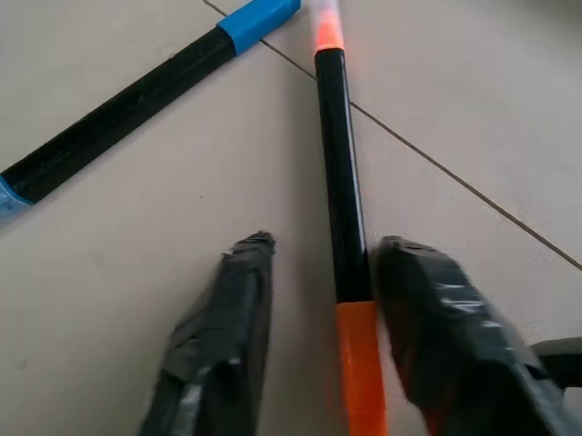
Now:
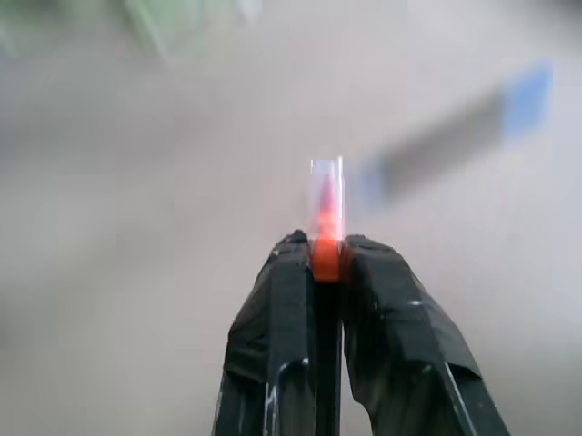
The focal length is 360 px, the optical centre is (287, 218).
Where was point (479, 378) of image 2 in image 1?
on the gripper
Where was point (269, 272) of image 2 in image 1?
on the gripper
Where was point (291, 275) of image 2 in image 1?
on the gripper
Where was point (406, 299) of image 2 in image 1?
on the gripper
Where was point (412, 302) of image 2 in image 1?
on the gripper
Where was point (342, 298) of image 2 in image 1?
on the gripper
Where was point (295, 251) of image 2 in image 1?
on the gripper
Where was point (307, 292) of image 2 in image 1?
on the gripper
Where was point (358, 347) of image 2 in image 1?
on the gripper
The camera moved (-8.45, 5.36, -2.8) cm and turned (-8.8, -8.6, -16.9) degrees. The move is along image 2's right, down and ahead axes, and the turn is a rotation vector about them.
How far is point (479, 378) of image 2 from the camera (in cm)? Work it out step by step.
In image 1: it moves with the camera, so can't triangulate
Depth ≈ 5.8 cm
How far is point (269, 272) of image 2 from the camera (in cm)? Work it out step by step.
In image 1: it moves with the camera, so can't triangulate
Depth ≈ 7.3 cm
